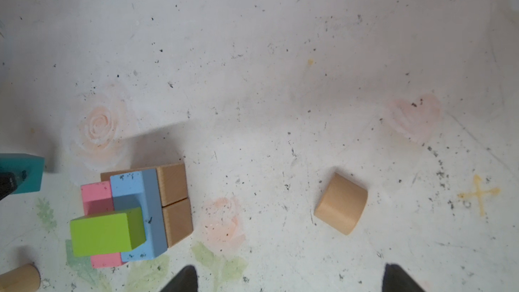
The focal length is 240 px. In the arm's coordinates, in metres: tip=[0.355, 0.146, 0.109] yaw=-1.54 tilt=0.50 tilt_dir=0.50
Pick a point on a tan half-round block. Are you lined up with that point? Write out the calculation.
Tan half-round block: at (341, 206)
Where the gripper would land: (315, 212)
Gap right in the image ≈ 0.018 m
Gap up in the image ≈ 0.005 m
Image right, in the arm's axes = (cos(yaw), sin(yaw)) = (cos(-1.54), sin(-1.54)) = (0.031, -1.000)
Image up, in the arm's axes = (-sin(yaw), cos(yaw)) = (1.000, 0.031)
Move = gap right · image right + gap up · image up = 0.018 · (0.031, -1.000) + 0.005 · (1.000, 0.031) = (0.006, -0.018) m
Target = tip + move = (0.355, 0.146) + (0.006, -0.018) = (0.361, 0.128) m
Length of the move = √(0.006² + (-0.018)²) = 0.019 m
Lined up (within 0.02 m)? 0.019 < 0.02, so yes
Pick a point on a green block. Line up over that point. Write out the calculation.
Green block: at (107, 232)
Where the gripper would land: (315, 212)
Gap right in the image ≈ -0.135 m
Gap up in the image ≈ -0.008 m
Image right, in the arm's axes = (cos(yaw), sin(yaw)) = (cos(-1.54), sin(-1.54)) = (0.031, -1.000)
Image up, in the arm's axes = (-sin(yaw), cos(yaw)) = (1.000, 0.031)
Move = gap right · image right + gap up · image up = -0.135 · (0.031, -1.000) + (-0.008) · (1.000, 0.031) = (-0.012, 0.135) m
Target = tip + move = (0.355, 0.146) + (-0.012, 0.135) = (0.343, 0.281) m
Length of the move = √((-0.012)² + 0.135²) = 0.136 m
Lined up to begin with (within 0.02 m)? 0.136 ≥ 0.02, so no
